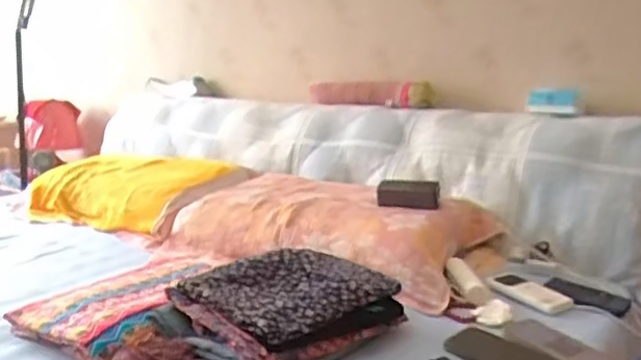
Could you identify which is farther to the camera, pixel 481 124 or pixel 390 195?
pixel 481 124

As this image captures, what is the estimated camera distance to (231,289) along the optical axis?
2.957 feet

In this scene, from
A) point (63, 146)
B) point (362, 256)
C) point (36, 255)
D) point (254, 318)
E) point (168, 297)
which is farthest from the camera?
point (63, 146)

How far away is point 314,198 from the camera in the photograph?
135.7 centimetres

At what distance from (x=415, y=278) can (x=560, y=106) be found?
1.896 feet

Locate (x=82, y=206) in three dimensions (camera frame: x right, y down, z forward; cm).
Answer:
(-62.4, 7.0, 160.1)

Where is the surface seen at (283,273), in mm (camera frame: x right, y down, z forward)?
(-58, 147, 961)

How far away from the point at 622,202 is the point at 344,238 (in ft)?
1.884

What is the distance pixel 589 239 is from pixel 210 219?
799 millimetres

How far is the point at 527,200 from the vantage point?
1.316 m

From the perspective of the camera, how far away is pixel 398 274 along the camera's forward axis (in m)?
1.101

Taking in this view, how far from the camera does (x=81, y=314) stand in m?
0.889

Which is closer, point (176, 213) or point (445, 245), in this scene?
point (445, 245)

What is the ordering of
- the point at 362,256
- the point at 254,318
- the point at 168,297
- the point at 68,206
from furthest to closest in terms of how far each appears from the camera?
the point at 68,206 → the point at 362,256 → the point at 168,297 → the point at 254,318

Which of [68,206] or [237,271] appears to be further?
[68,206]

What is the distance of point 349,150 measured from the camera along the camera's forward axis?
5.168ft

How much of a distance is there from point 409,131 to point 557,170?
0.366m

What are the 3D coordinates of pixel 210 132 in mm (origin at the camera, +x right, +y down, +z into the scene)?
(-357, -154, 1981)

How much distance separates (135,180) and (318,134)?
1.649 feet

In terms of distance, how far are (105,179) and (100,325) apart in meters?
0.874

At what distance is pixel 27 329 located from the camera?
90.3 cm

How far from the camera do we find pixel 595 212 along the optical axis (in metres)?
1.257

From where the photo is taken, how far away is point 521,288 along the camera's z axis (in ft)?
3.645
